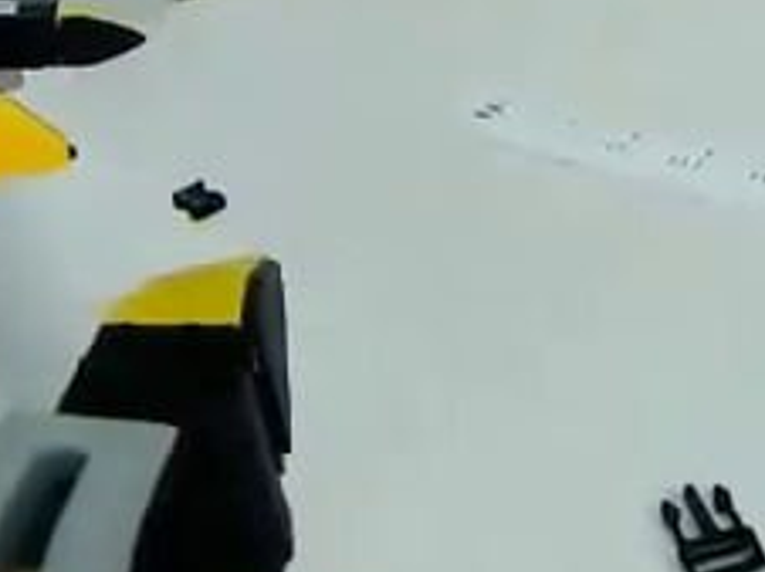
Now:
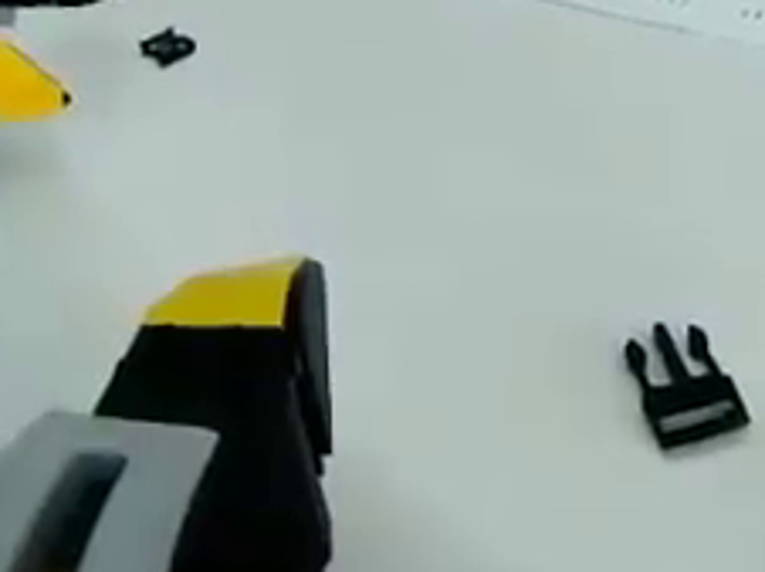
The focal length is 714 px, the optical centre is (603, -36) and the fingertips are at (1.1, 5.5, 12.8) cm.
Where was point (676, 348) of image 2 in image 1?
[704, 505]
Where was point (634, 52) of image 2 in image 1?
[650, 220]
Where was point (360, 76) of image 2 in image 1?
[387, 242]
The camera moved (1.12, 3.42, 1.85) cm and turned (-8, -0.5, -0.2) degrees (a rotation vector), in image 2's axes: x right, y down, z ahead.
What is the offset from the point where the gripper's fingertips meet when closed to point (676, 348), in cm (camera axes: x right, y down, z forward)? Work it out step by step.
In image 1: (704, 505)
Lens distortion: too large to triangulate
Depth by eye ≈ 14.3 cm
Right of the camera ≈ 1.6 cm
Down from the camera ≈ 8.7 cm
Offset = (right, down, depth) - fingertips = (1.6, 8.7, 14.3) - (1.1, 5.5, 12.8) = (0.5, 3.2, 1.5) cm
Between the fingers? no
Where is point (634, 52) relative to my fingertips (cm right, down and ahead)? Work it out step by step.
In image 1: (650, 220)
Lens distortion: too large to triangulate
Depth by eye ≈ 30.3 cm
Right of the camera = (x - centre x) * depth / focal length = (634 - 603) * 30.3 / 714 = 1.3 cm
Down from the camera = (y - centre y) * depth / focal length = (52 - (-36)) * 30.3 / 714 = 3.7 cm
Offset = (right, down, depth) - fingertips = (1.3, 3.7, 30.3) - (1.1, 5.5, 12.8) = (0.2, -1.8, 17.5) cm
Between the fingers? no
